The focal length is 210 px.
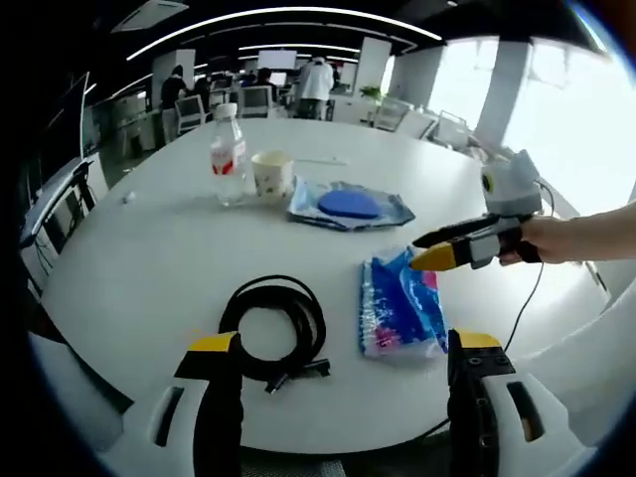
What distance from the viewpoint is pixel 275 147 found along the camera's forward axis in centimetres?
57.4

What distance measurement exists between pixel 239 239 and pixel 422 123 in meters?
1.74

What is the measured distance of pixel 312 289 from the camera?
0.24m

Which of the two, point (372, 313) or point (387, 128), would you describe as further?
point (387, 128)

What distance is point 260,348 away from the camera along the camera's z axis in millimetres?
182

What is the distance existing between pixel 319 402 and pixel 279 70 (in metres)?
3.72

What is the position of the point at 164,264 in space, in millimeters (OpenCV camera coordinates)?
(-247, 28, 223)

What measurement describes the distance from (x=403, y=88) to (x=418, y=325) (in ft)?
19.87

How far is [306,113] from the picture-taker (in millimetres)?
2417

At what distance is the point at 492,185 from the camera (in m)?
0.20

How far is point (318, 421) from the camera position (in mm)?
138

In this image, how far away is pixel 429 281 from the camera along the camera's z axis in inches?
10.62

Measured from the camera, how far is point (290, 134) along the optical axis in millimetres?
693

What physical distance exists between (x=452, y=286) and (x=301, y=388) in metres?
0.25

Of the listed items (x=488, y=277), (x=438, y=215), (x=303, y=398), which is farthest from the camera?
(x=438, y=215)

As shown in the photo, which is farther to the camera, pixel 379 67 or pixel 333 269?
pixel 379 67

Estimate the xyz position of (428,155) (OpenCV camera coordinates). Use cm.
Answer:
(39.0, -38.7, 79.5)

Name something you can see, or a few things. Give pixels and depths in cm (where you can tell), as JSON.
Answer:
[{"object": "coiled black cable", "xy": [275, 329]}, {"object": "red label", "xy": [229, 156], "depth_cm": 27.1}, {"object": "white round table", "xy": [139, 268]}, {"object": "white paper cup", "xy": [272, 175], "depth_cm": 30.3}]
